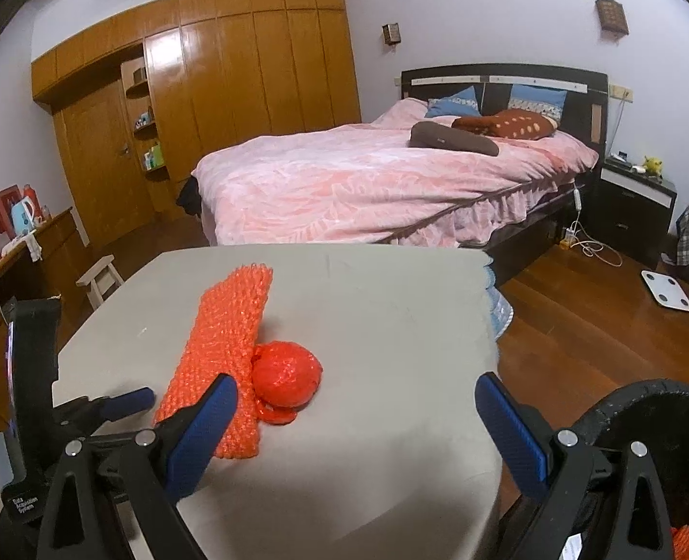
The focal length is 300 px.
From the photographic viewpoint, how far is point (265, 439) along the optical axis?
7.04 inches

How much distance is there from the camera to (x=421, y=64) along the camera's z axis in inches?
83.92

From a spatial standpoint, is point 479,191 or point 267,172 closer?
point 267,172

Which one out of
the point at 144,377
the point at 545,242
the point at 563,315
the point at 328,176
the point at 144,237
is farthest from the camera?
the point at 144,237

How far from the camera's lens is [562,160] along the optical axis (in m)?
0.972

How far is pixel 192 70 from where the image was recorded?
205.9cm

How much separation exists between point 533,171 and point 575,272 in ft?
1.727

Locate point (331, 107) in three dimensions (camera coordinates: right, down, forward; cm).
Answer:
(-17.1, -199.6, 300.1)

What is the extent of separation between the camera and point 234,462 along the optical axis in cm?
16.4

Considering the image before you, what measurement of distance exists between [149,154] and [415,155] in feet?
9.337

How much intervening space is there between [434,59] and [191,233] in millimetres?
2564

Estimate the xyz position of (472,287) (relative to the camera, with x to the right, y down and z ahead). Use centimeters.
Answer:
(13.6, 0.7, 29.3)

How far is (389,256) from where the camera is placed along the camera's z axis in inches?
14.25

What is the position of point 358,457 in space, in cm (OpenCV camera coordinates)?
(0.8, 11.0, 16.1)

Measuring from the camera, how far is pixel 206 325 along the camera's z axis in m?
0.214

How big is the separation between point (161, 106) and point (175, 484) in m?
3.180

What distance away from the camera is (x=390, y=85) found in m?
2.588

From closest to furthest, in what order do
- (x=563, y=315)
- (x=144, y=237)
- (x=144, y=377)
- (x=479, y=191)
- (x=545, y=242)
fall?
(x=144, y=377), (x=479, y=191), (x=563, y=315), (x=545, y=242), (x=144, y=237)

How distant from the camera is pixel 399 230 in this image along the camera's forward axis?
661 mm

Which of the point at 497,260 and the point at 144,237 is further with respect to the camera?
the point at 144,237

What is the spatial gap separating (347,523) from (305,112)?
3.438 meters

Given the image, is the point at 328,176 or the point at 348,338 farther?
the point at 328,176

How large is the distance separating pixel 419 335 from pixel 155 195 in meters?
3.319
